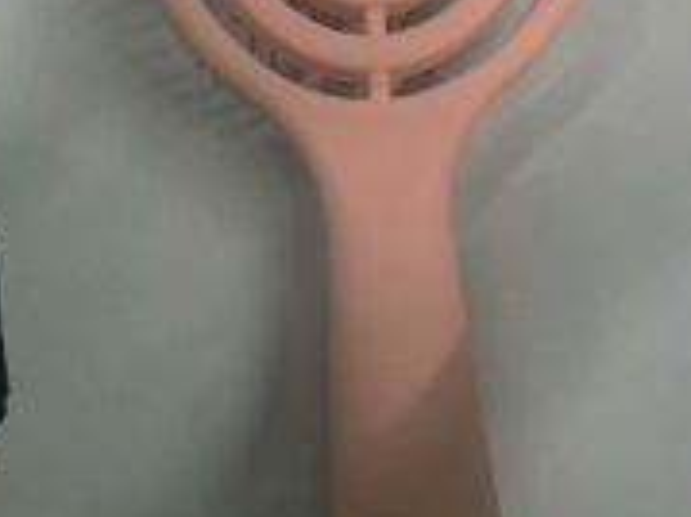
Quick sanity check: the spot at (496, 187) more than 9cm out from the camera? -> yes
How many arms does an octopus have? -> An octopus has eight arms.
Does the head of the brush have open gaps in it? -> Yes, there are curved open gaps in the head of the brush.
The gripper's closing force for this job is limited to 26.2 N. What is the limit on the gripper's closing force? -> The gripper's closing force is limited to 26.2 N.
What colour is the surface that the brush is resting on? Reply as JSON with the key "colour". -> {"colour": "grey"}
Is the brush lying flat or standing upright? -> Lying flat
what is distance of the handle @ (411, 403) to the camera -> roughly 12.2cm
